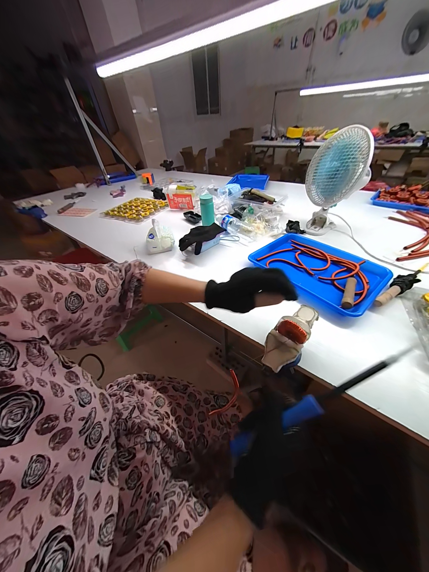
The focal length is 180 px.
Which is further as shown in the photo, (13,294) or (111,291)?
(111,291)

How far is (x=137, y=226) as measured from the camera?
92.4 centimetres

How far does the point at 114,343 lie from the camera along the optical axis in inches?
47.04

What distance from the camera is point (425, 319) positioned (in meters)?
0.378

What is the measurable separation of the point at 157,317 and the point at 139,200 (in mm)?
746

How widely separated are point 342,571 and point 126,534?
78.1 cm

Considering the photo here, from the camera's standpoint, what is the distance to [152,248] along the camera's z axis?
2.183 ft

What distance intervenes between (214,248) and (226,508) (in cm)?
63.8

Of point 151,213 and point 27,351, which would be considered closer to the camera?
point 27,351

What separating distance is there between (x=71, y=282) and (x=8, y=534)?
22.3 cm

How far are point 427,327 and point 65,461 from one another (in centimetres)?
63.1

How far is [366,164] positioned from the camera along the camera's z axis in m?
0.513

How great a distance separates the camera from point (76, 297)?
9.12 inches

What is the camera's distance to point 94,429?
0.229 metres

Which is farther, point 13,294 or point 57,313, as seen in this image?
point 57,313

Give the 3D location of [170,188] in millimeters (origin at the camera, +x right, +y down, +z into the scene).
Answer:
(-245, -538, 996)

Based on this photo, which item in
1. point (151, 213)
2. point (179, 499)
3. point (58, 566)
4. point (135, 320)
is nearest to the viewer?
point (58, 566)

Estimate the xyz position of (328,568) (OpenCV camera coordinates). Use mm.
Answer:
(355, 878, 560)

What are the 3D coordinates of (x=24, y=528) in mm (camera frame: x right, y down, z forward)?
(-165, 211, 157)

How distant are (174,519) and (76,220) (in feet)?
4.218

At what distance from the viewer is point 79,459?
0.213 m

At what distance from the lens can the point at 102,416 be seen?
0.245 m

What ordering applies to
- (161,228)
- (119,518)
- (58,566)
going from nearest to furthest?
1. (58,566)
2. (119,518)
3. (161,228)
